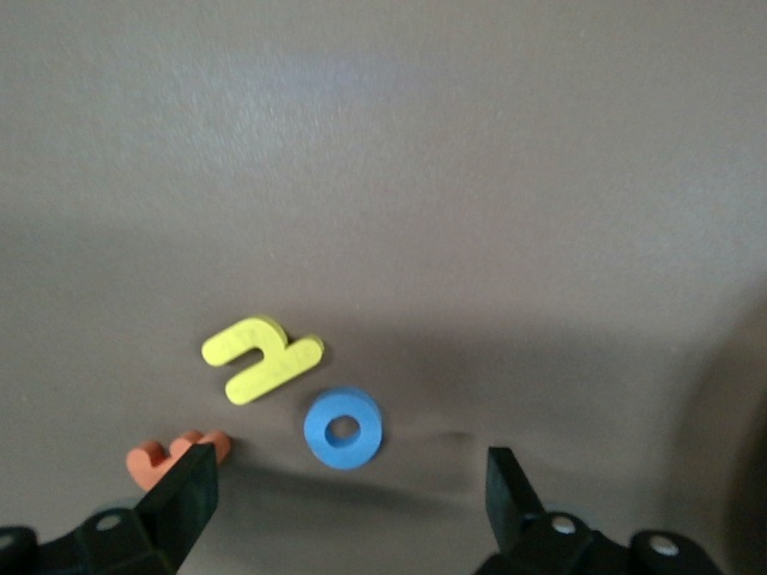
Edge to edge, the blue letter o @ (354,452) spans 0.025 m.
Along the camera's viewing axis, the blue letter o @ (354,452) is 0.150 m out.
